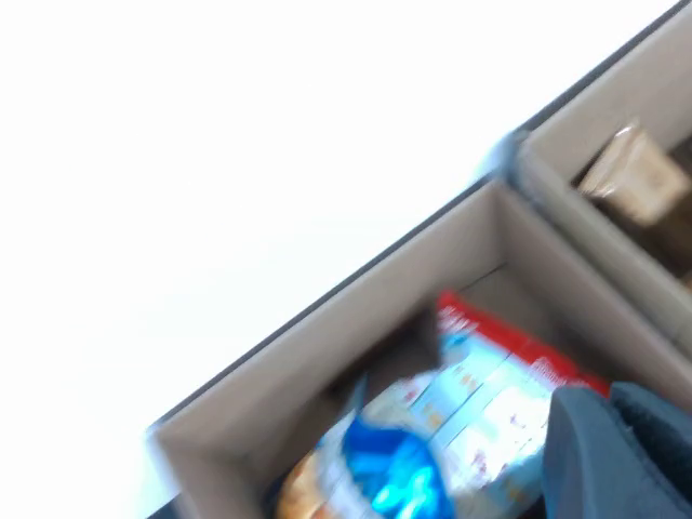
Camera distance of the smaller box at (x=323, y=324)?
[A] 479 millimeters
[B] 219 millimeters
A
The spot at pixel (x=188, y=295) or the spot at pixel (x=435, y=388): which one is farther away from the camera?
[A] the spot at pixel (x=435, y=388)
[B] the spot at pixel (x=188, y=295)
A
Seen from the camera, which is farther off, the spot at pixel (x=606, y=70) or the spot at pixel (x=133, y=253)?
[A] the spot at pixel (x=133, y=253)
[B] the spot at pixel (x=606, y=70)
B
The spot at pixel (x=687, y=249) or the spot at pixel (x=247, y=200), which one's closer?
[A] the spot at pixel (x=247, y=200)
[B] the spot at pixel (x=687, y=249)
A
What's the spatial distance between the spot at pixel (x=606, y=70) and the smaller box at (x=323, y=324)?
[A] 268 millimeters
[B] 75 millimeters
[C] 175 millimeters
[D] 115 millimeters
A
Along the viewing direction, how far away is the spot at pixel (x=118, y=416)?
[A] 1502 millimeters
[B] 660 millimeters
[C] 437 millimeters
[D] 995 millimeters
C
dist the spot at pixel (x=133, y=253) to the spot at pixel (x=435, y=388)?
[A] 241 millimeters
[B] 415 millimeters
A
